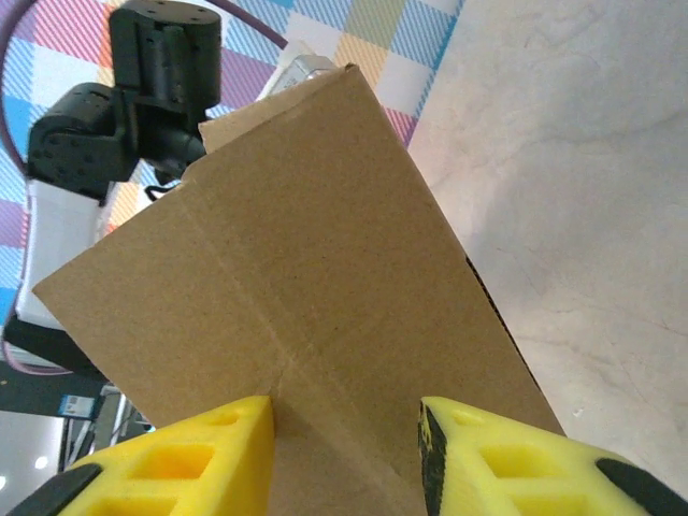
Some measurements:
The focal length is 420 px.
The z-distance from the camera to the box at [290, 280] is 9.5 centimeters.
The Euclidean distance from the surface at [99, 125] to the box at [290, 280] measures 28.3 centimeters.
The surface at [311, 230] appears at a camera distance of 9.8 centimeters.
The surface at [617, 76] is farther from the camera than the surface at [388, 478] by 24.7 centimeters.
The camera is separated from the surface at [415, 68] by 74.4 centimeters.
